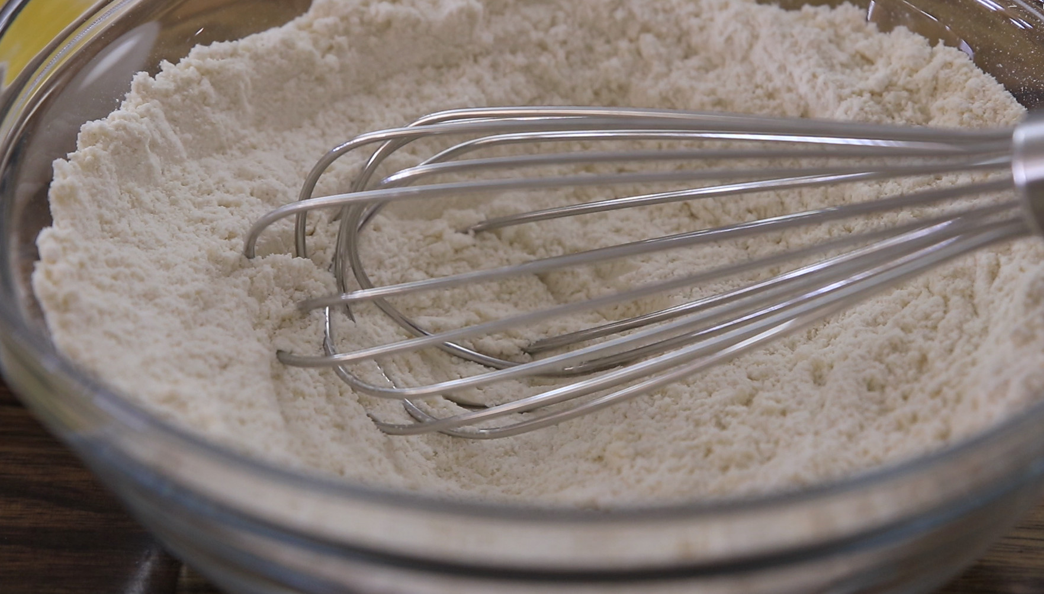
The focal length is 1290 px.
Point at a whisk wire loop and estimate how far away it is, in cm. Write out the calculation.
Location: (670, 326)
Edges: (244, 250), (1040, 176)
Size in the image = √((1040 - 244)² + (250 - 176)²) = 799 px
Physical size ≈ 14.5 cm
Distance = focal length × physical size / size in the image = 1290 × 14.5 / 799 = 23.4 cm
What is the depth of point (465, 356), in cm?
26.0
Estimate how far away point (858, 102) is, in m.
0.270
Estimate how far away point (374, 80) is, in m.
0.284
